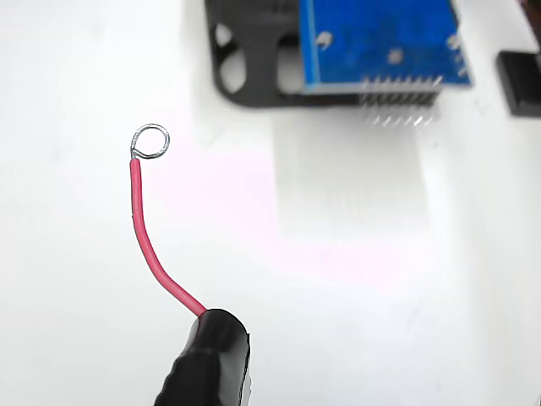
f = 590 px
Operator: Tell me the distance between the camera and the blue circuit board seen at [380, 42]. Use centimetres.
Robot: 29
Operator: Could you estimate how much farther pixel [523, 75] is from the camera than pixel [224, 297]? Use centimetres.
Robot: 7
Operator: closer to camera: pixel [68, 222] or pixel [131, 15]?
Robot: pixel [68, 222]
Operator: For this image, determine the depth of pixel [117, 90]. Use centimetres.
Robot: 36
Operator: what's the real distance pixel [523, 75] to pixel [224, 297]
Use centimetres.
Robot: 25
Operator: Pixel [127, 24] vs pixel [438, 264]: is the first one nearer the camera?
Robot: No
